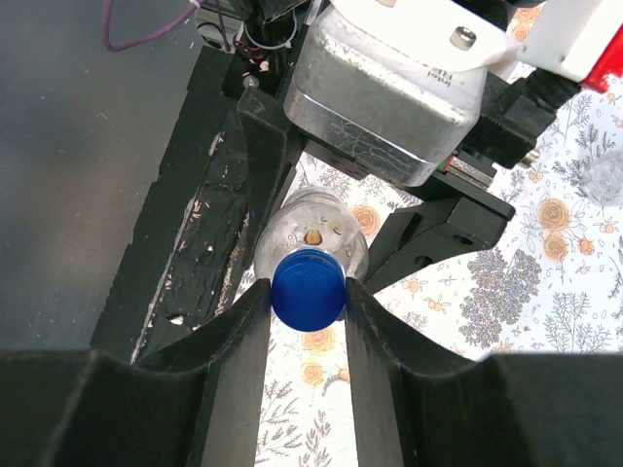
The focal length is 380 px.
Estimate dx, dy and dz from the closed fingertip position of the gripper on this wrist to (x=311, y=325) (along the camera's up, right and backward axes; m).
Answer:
(-0.015, 0.001, 0.000)

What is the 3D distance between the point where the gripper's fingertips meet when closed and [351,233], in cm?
5.9

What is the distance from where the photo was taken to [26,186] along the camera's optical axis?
464 mm

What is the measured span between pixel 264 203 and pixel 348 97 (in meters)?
0.110

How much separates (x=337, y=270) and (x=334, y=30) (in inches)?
3.60

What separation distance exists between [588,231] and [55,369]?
1.864ft

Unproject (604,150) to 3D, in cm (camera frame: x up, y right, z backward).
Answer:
(11.1, 37.2, -48.1)

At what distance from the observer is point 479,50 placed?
0.084 metres

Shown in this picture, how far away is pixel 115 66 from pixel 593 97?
61.6 cm

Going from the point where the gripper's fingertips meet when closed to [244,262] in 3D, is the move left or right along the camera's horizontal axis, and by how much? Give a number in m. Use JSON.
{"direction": "left", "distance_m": 0.038}

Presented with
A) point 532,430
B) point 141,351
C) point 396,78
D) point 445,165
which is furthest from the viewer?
point 141,351

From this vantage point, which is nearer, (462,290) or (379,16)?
(379,16)

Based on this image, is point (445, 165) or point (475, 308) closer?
point (445, 165)

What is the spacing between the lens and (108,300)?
17.66 inches

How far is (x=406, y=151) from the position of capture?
0.290ft

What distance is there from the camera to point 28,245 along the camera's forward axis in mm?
455

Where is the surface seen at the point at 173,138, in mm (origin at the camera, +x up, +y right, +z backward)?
(123, -171, -473)

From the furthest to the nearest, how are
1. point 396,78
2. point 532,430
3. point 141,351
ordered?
point 141,351 > point 396,78 > point 532,430

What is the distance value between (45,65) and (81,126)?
97mm

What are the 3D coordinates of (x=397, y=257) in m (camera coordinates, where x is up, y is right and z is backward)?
(-0.009, 0.040, -0.181)

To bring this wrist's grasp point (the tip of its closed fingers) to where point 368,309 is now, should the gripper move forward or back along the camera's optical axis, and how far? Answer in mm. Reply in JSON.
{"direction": "back", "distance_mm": 41}

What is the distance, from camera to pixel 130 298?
1.473 feet

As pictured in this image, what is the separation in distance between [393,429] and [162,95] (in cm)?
51.0

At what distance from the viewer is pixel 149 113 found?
477 mm

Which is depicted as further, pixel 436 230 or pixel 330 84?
pixel 436 230

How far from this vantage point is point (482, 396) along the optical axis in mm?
38

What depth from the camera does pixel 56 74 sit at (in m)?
0.481
